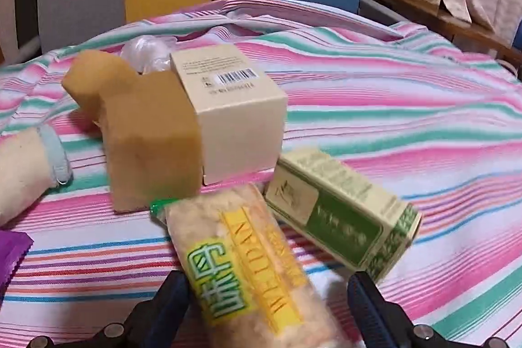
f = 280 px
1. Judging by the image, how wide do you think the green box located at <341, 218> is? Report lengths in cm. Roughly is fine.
approximately 4 cm
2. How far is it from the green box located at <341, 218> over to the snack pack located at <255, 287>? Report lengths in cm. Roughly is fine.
approximately 5 cm
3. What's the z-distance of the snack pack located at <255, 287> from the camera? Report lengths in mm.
approximately 102 mm
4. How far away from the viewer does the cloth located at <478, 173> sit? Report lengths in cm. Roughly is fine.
approximately 18 cm
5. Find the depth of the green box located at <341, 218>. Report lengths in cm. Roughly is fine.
approximately 12 cm
